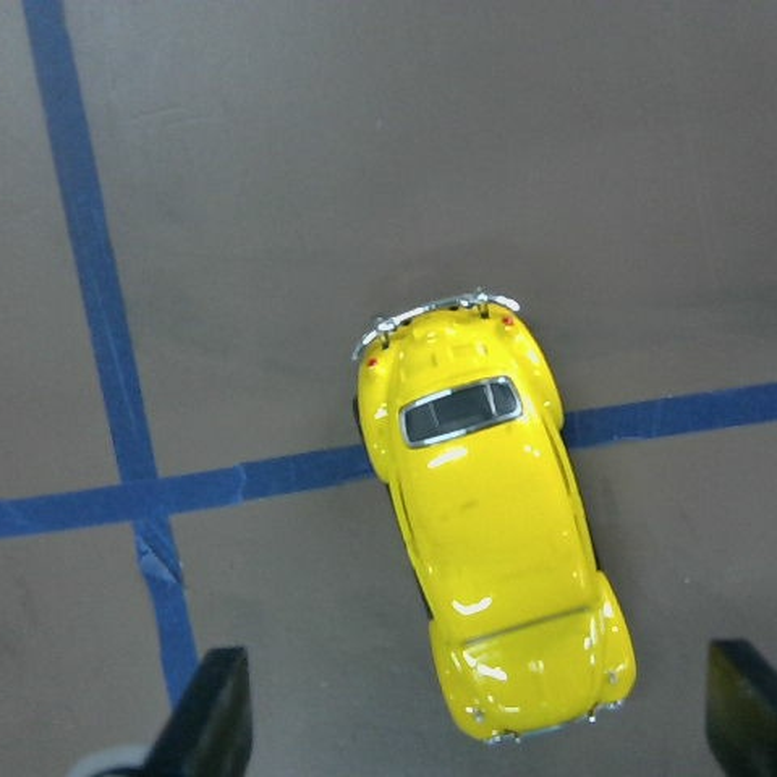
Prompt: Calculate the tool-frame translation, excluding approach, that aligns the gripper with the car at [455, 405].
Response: Left: 0.4 cm / up: 5.5 cm.

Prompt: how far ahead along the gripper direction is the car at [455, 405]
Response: 0.7 cm.

